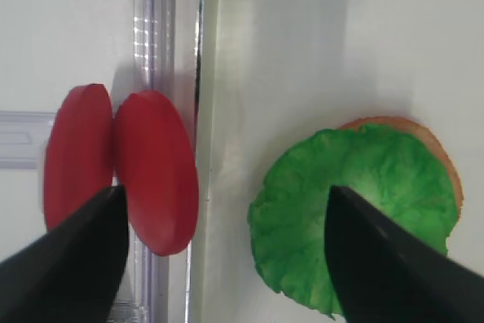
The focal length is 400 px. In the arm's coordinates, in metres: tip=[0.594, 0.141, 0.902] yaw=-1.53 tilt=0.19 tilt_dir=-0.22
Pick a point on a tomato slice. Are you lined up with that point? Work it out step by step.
Tomato slice: pixel (155, 165)
Spot straight below the gripper: (214, 119)
Gap right in the picture ≈ -0.028 m
Gap up in the picture ≈ -0.007 m
Picture right, in the arm's axes = (cos(yaw), sin(yaw)) = (cos(-1.53), sin(-1.53)) = (0.041, -0.999)
Picture up, in the arm's axes = (-sin(yaw), cos(yaw)) = (0.999, 0.041)
Move = gap right × picture right + gap up × picture up = -0.028 × (0.041, -0.999) + (-0.007) × (0.999, 0.041) = (-0.008, 0.028) m
Target = tip + move = (0.594, 0.141) + (-0.008, 0.028) = (0.586, 0.169) m
Distance to move = √((-0.008)² + 0.028²) = 0.029 m
Lined up (within 0.02 m)? 0.029 ≥ 0.02, so no
